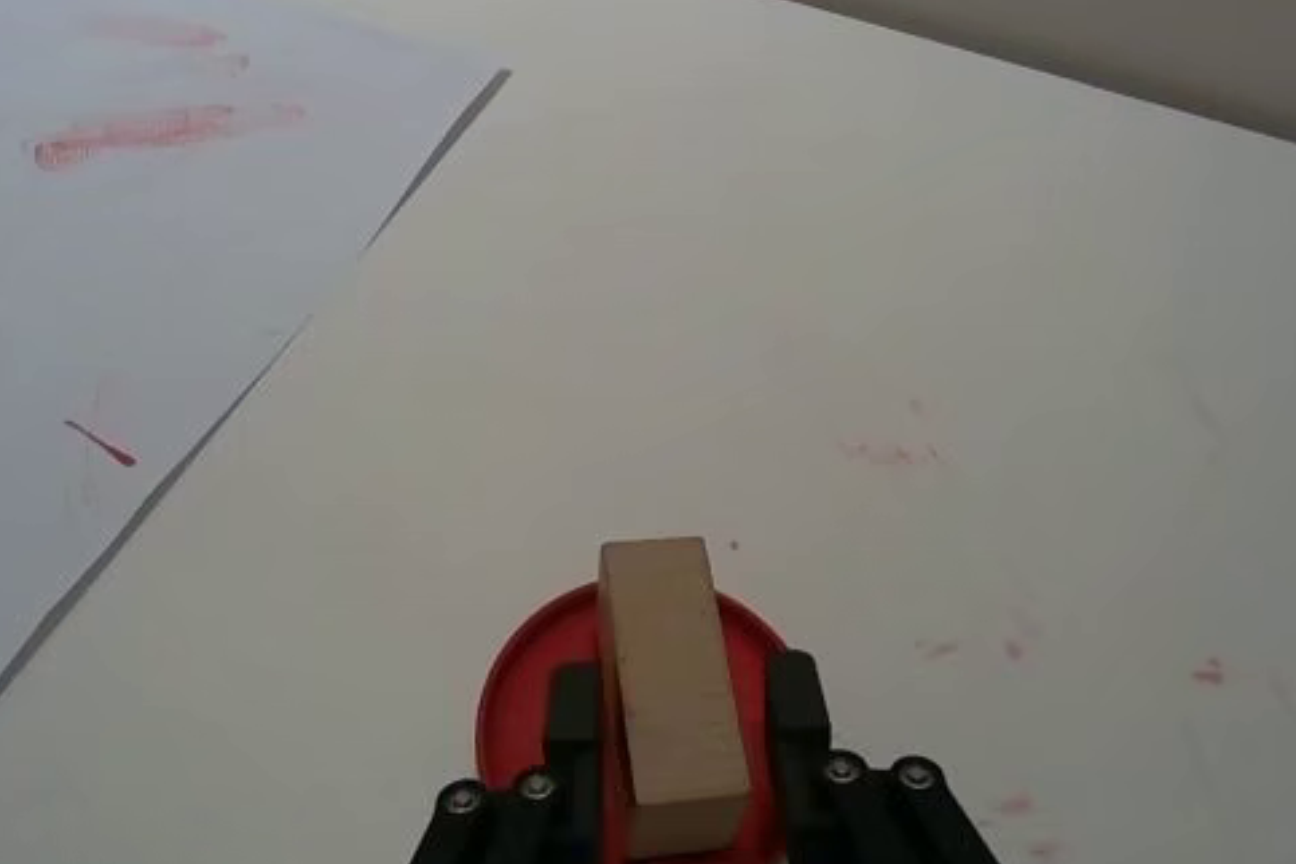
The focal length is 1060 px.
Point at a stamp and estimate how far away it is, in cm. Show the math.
Position in the image: (664, 613)
Endpoints: (618, 702), (730, 688)
Apparent span = sqrt((730 - 618)^2 + (702 - 688)^2) = 113 px
Actual span ≈ 1.7 cm
Depth = focal length * actual span / apparent span = 1060 * 1.7 / 113 = 15.9 cm
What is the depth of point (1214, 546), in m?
0.247
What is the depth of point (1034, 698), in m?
0.216
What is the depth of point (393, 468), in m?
0.236
